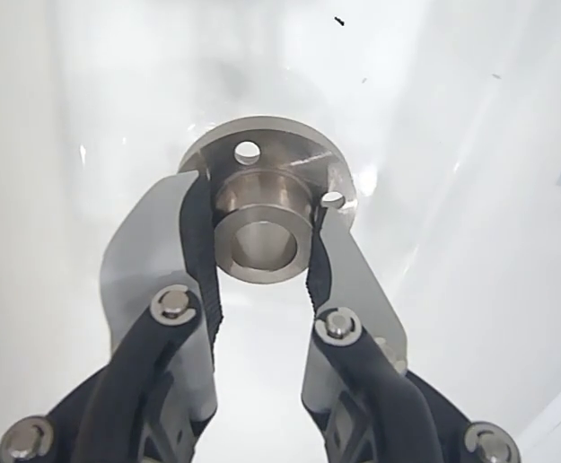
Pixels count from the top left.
[INFO] the metal flanged bushing at column 275, row 159 depth estimate (mm): 124
[INFO] depth order pixel column 459, row 292 vs pixel column 209, row 147 - farther: pixel column 459, row 292
[INFO] the metal flanged bushing at column 275, row 159 → pixel column 360, row 152 length (mm): 82
[INFO] pixel column 360, row 152 depth (mm): 195
[INFO] pixel column 143, row 248 z distance from camera (mm): 98
[INFO] pixel column 418, row 417 depth from viewpoint (mm): 73
[INFO] foreground pick, pixel column 198, row 293 vs pixel column 438, row 344: pixel column 198, row 293
